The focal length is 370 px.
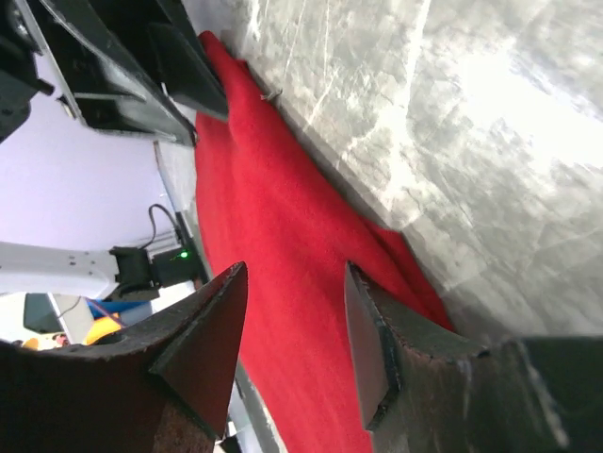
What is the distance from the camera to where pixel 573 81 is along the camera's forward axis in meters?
0.068

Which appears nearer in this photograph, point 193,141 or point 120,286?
point 193,141

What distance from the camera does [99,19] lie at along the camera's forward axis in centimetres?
18.9

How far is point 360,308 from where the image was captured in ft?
0.355

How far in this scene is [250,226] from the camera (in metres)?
0.216

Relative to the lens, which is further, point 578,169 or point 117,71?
point 117,71

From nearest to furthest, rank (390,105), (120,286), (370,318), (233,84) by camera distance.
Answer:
(370,318), (390,105), (233,84), (120,286)

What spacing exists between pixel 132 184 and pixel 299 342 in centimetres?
77.9

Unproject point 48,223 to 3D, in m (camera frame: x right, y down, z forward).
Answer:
(-0.574, -0.003, 0.807)

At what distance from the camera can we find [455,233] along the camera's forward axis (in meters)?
0.103

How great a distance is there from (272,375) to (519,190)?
21.1 cm

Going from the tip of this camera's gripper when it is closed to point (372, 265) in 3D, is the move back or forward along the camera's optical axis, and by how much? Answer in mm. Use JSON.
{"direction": "back", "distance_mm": 21}

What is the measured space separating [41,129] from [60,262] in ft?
0.991

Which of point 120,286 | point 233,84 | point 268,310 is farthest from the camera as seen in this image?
point 120,286

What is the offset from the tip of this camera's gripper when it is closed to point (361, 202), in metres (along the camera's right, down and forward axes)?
(0.025, -0.027, -0.007)

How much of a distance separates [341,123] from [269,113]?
0.052 metres

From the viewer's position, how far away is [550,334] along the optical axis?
0.280 feet

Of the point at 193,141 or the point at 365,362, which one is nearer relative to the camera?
the point at 365,362

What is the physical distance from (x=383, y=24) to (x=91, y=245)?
0.994m

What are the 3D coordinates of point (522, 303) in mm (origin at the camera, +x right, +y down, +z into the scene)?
(52, 19, 90)

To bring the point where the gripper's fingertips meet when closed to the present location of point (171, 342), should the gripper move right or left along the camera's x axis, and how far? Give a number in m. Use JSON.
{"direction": "left", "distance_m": 0.022}

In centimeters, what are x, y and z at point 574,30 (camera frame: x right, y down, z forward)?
(4.7, -3.4, 6.5)

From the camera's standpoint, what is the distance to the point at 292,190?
0.156 metres

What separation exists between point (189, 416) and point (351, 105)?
0.346ft

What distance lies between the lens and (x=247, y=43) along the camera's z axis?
7.68 inches

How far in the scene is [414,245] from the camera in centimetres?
12.1

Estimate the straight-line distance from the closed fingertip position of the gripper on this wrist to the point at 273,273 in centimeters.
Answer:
5.3
